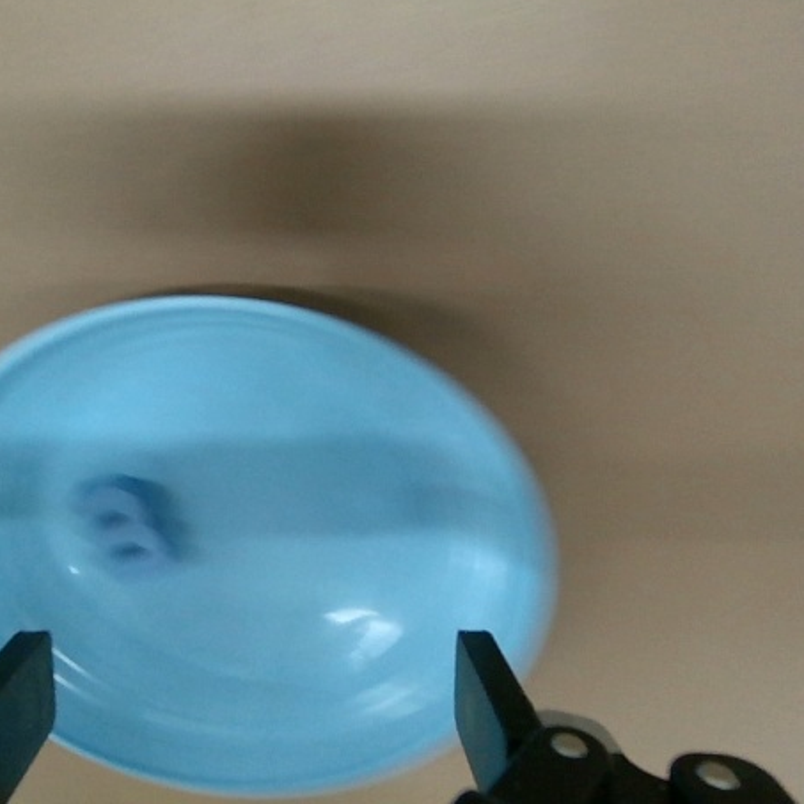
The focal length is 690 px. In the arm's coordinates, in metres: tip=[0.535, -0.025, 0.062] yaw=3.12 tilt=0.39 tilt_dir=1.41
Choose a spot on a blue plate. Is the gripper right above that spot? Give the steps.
Blue plate: pixel (233, 540)
Where the gripper would land: (278, 486)
Error right in the image ≈ -0.017 m
Error up in the image ≈ -0.022 m
Image right, in the arm's axes = (cos(yaw), sin(yaw)) = (cos(3.12), sin(3.12)) = (-1.000, 0.022)
Image up, in the arm's axes = (-sin(yaw), cos(yaw)) = (-0.022, -1.000)
Move = error right × image right + error up × image up = -0.017 × (-1.000, 0.022) + (-0.022) × (-0.022, -1.000) = (0.017, 0.022) m
Goal = tip + move = (0.535, -0.025) + (0.017, 0.022) = (0.552, -0.003) m
Distance to move = √(0.017² + 0.022²) = 0.028 m
Lined up (within 0.02 m)? 0.028 ≥ 0.02, so no
